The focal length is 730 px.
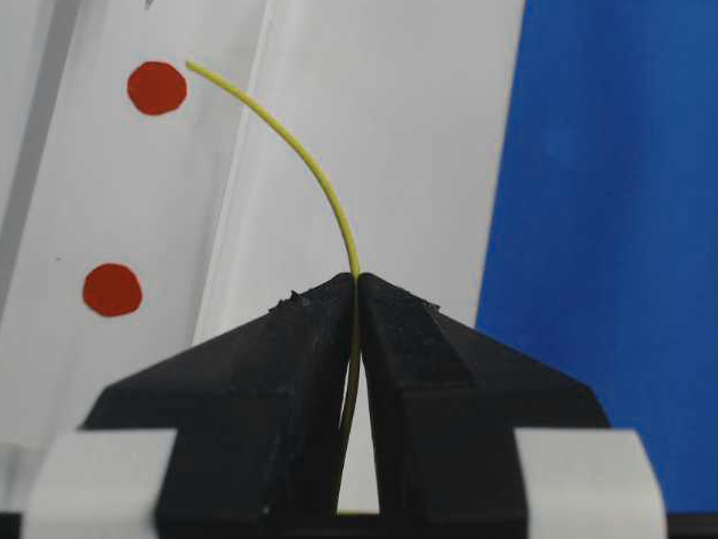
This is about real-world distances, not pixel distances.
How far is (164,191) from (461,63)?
4.29 inches

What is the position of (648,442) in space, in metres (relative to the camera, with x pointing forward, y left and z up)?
(0.249, -0.099, -0.059)

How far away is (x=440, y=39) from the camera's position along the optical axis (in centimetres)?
24.6

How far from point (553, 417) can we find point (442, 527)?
1.8 centimetres

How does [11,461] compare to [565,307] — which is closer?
[11,461]

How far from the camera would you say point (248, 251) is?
234mm

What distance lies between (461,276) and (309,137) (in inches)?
2.68

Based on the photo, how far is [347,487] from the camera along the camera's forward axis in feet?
0.76

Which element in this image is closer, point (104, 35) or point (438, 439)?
point (438, 439)

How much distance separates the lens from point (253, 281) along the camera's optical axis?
0.23 metres

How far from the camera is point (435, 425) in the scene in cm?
7.2

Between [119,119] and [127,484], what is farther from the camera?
[119,119]

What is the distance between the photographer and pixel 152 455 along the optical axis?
67mm

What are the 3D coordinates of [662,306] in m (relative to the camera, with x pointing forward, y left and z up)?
(0.253, -0.105, -0.013)

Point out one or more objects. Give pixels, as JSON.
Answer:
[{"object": "solder", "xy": [304, 152]}]

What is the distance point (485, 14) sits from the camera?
0.25 metres

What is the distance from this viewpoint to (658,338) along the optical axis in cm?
25.2
